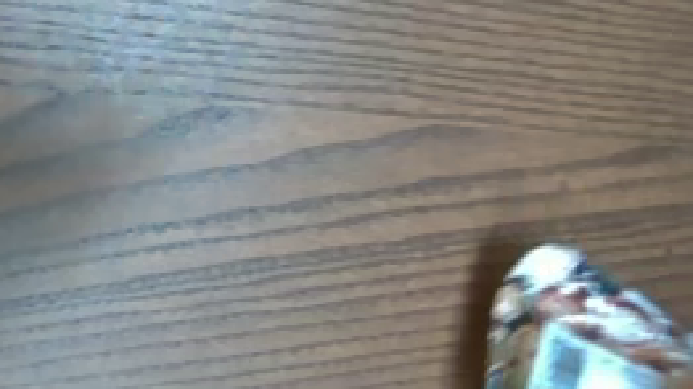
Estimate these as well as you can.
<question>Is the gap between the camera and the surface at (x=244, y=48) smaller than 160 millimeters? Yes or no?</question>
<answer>no</answer>
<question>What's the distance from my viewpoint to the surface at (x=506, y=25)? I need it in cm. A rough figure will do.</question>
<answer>It's 32 centimeters away.</answer>
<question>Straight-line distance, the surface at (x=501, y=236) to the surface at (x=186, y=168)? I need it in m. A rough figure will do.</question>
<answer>Roughly 0.13 meters in a straight line.</answer>
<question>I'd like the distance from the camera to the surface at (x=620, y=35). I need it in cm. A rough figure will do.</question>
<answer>Roughly 34 centimeters from the viewpoint.</answer>
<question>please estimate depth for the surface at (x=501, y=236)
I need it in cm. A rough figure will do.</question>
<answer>Looks like 34 centimeters.</answer>
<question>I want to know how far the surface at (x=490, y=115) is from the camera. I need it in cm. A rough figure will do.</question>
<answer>Close to 32 centimeters.</answer>
